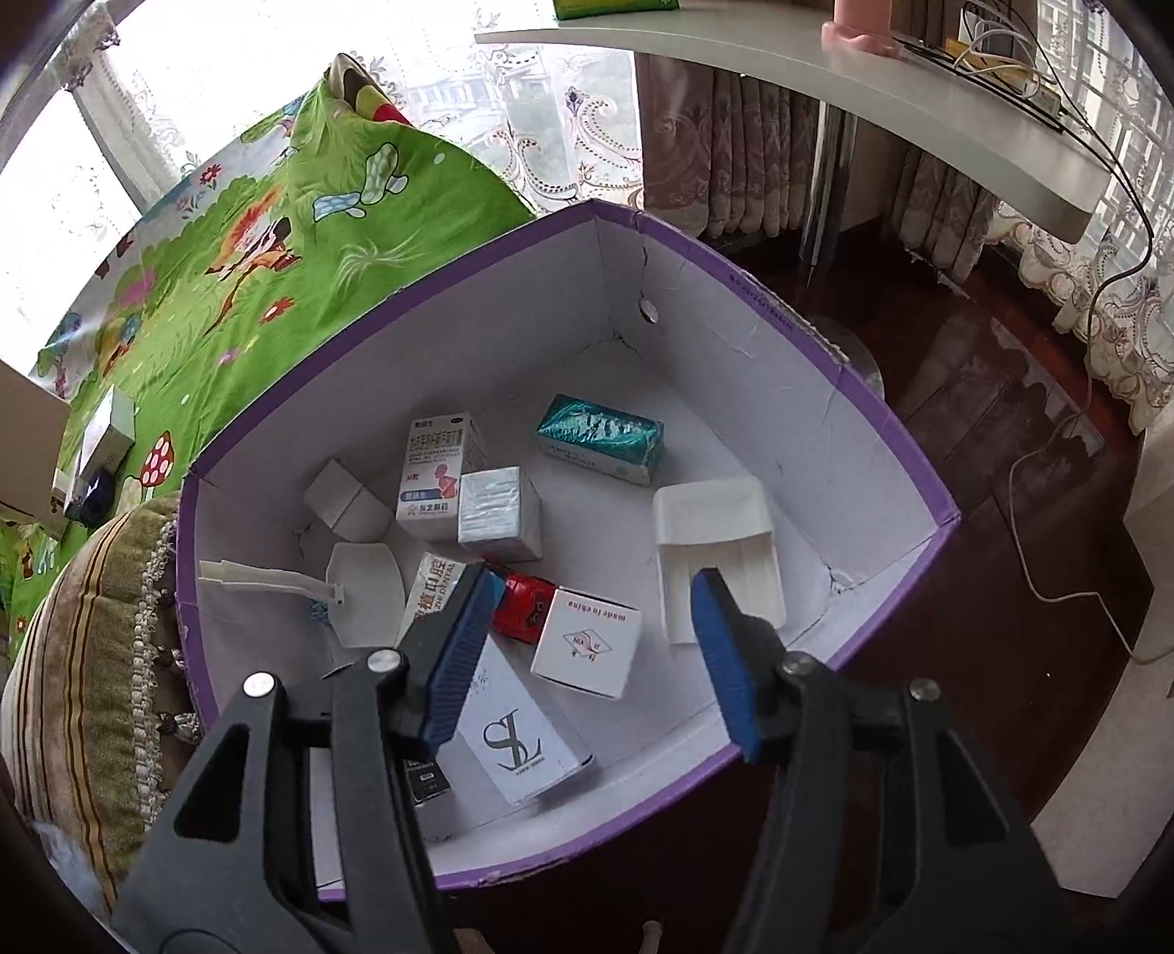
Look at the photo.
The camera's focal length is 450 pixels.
How wide is the teal carton where the fingers would close on it? Answer: Around 3.8 cm
Identify the one closer to the camera: the purple-rimmed box near (840, 375) or the silver-faced box near (501, 514). Answer: The purple-rimmed box
how far away is the white scoop from the camera in this shot Answer: Around 22.9 cm
how far apart the purple-rimmed box near (840, 375) and the white scoop near (716, 547) Answer: Around 11.3 cm
